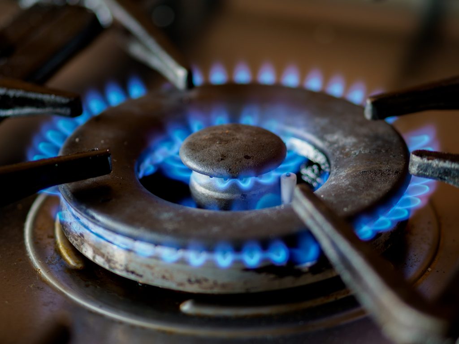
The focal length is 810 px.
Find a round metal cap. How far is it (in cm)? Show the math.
Location: (233, 151)
Edge pixels: (179, 152), (286, 150)
Apparent size = √((286 - 179)² + (152 - 150)²) = 107 px
Real size ≈ 3.8 cm
Distance from the camera = focal length · real size / apparent size = 810 · 3.8 / 107 = 28.8 cm
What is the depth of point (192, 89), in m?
0.357
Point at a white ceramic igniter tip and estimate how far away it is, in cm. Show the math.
Location: (287, 187)
Edge pixels: (285, 204), (289, 172)
Apparent size = √((289 - 285)² + (204 - 172)²) = 32 px
Real size ≈ 1.1 cm
Distance from the camera = focal length · real size / apparent size = 810 · 1.1 / 32 = 27.8 cm
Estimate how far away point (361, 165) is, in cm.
29.0
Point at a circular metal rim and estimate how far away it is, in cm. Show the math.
Location: (178, 326)
Edge pixels: (43, 278), (435, 274)
Apparent size = √((435 - 43)² + (278 - 274)²) = 392 px
Real size ≈ 13.2 cm
Distance from the camera = focal length · real size / apparent size = 810 · 13.2 / 392 = 27.3 cm
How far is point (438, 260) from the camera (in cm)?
27.9
